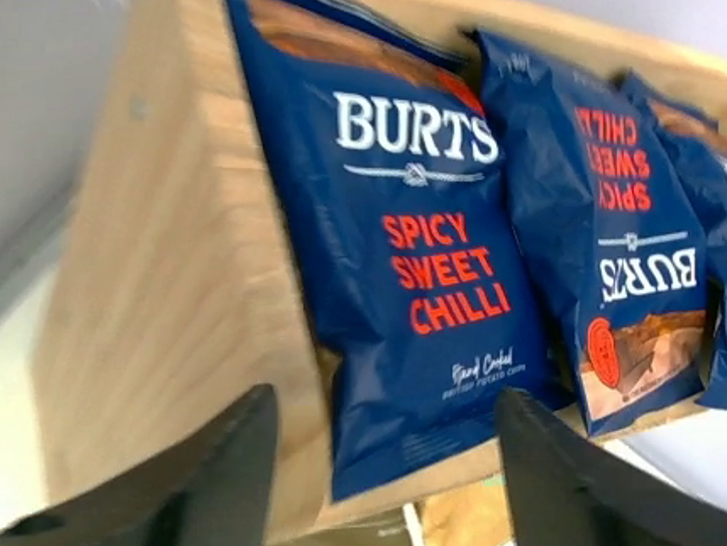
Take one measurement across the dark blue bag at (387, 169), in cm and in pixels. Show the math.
Physical size: about 17.4 cm
Opposite edges: (351, 2), (450, 454)
Size in pixels = sqrt((450 - 351)^2 + (454 - 2)^2) = 463 px
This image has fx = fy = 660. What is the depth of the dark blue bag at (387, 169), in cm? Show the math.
Depth = focal length * physical size / size in pixels = 660 * 17.4 / 463 = 24.8 cm
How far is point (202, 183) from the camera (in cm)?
19.4
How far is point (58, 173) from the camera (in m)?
0.609
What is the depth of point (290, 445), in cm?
16.9
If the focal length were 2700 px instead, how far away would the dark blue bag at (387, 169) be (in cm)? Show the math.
Depth = focal length * physical size / size in pixels = 2700 * 17.4 / 463 = 101.5 cm
